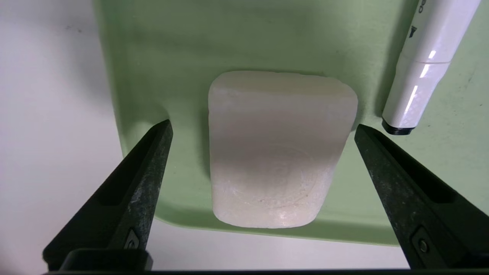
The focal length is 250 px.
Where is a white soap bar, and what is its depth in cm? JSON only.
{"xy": [279, 152], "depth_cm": 10.7}
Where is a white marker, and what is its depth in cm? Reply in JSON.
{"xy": [424, 68], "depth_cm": 9.6}
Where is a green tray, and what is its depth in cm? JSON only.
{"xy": [267, 34], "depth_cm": 10.3}
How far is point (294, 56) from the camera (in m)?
0.108
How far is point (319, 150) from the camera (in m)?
0.106
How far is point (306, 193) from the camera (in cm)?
12.2
